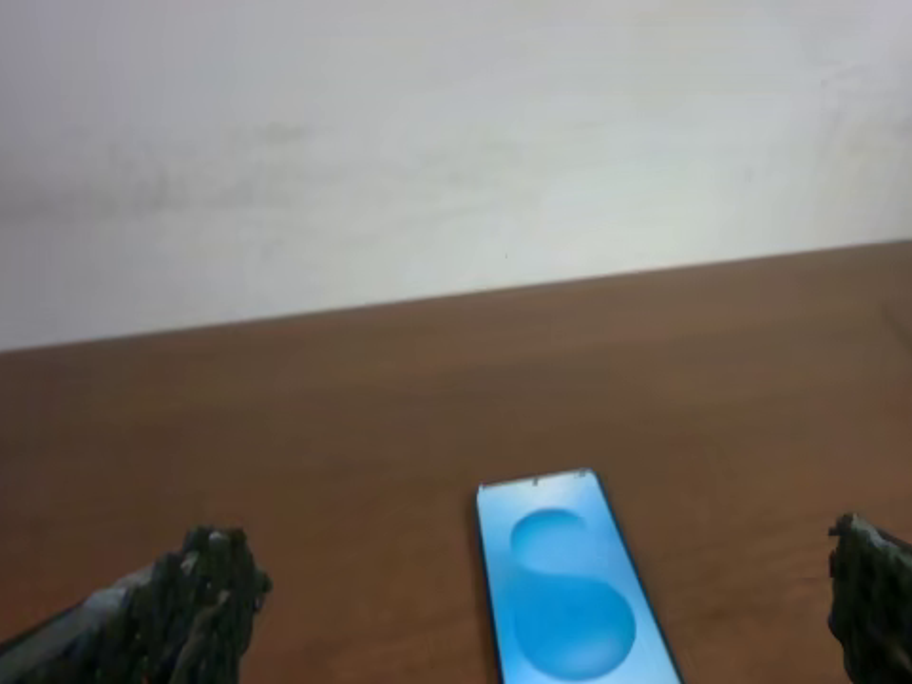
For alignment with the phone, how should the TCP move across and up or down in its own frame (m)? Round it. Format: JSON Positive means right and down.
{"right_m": 0.01, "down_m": 0.17}
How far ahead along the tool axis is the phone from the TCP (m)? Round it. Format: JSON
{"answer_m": 0.13}
